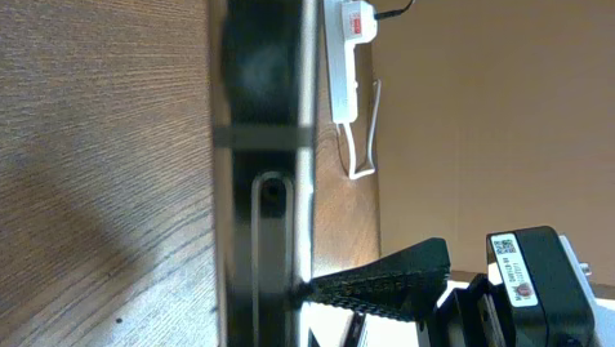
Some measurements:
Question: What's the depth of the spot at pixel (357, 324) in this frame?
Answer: 68.4 cm

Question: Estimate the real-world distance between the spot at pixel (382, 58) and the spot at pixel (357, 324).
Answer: 53.3 cm

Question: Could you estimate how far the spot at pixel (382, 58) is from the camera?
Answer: 89.3 cm

